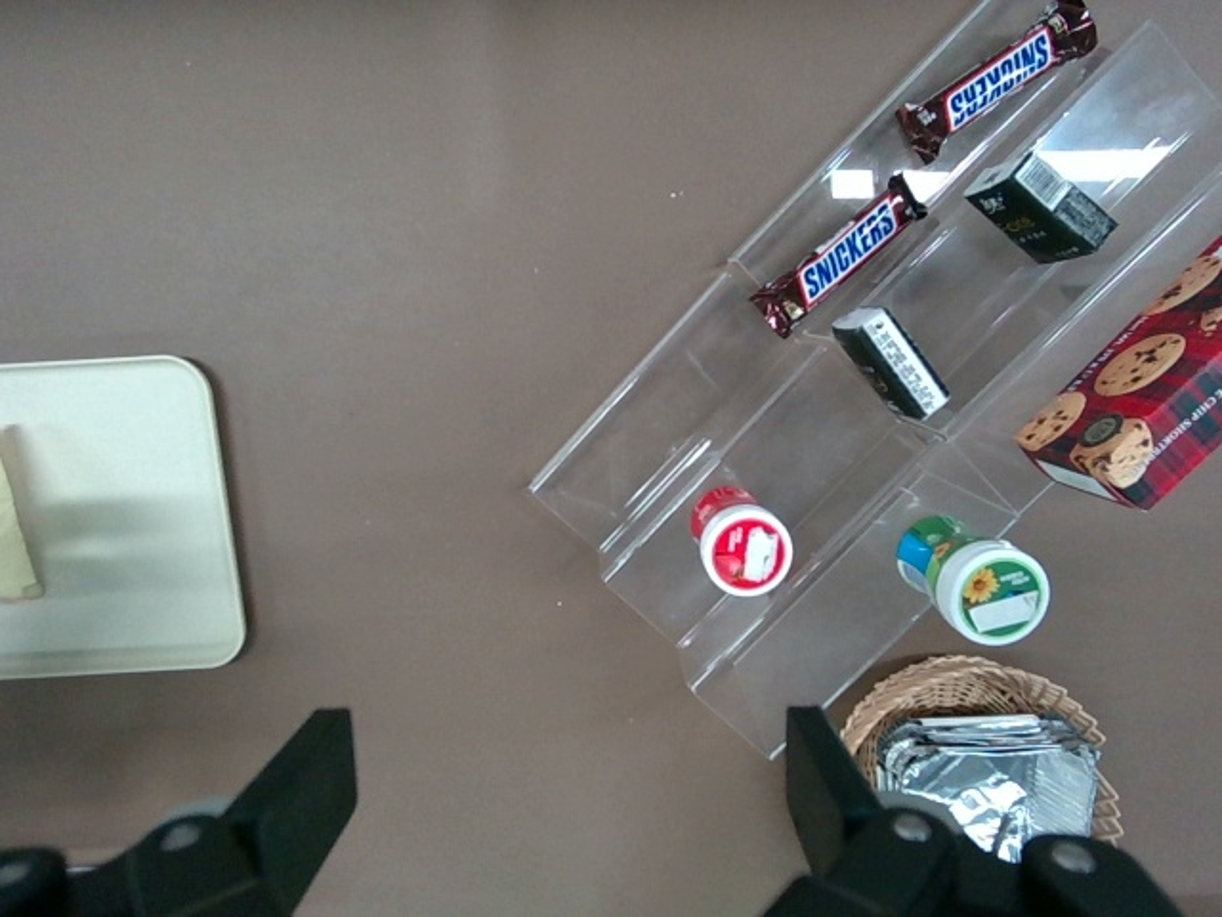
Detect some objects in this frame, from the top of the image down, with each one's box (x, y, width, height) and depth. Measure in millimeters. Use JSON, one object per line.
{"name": "clear plastic organizer", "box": [531, 25, 691, 730], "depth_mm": 596}
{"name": "small black box", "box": [966, 153, 151, 111], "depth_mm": 441}
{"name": "chocolate bar", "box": [750, 174, 176, 164], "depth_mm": 493}
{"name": "small black box", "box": [832, 308, 117, 112], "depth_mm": 439}
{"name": "white green lidded container", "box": [691, 485, 103, 113], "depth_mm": 401}
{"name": "white green lidded container", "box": [897, 516, 153, 130], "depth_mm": 384}
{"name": "wicker basket", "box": [842, 655, 281, 189], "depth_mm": 611}

